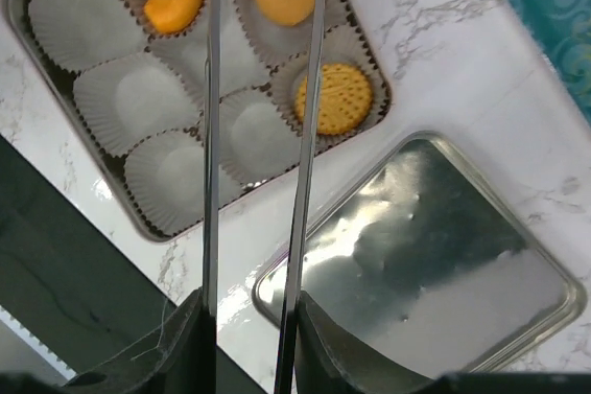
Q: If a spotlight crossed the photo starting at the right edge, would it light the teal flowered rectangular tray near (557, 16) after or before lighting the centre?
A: before
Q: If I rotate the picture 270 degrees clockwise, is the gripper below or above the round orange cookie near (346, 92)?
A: below
